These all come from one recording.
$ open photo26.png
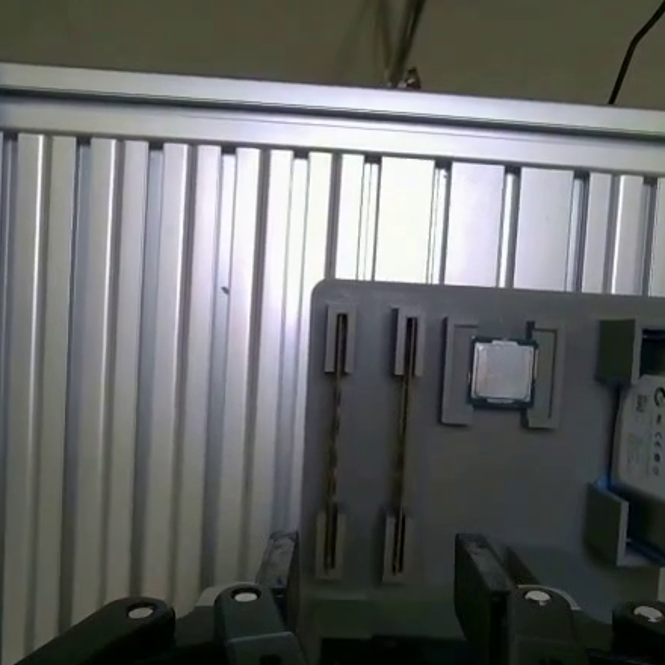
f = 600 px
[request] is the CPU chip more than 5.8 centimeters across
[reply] no
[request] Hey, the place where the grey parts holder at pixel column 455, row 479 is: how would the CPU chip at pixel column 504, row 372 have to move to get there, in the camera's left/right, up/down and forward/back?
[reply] left 2.3 centimeters, down 6.0 centimeters, forward 1.4 centimeters
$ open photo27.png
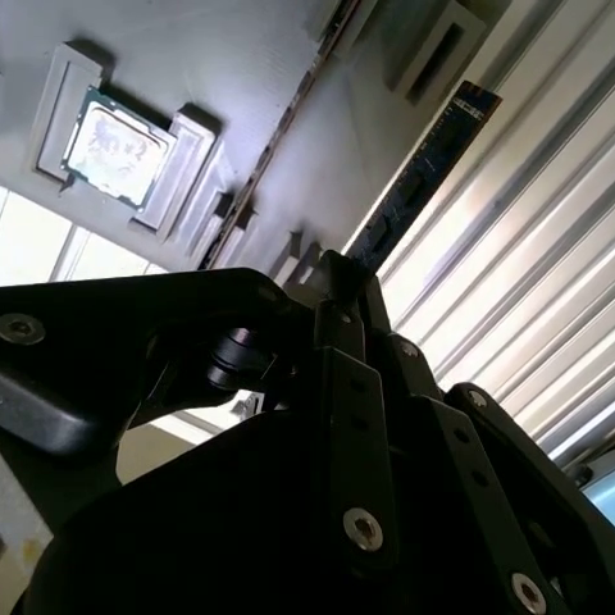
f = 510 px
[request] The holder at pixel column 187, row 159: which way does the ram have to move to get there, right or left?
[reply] left
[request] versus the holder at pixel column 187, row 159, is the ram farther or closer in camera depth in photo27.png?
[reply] closer
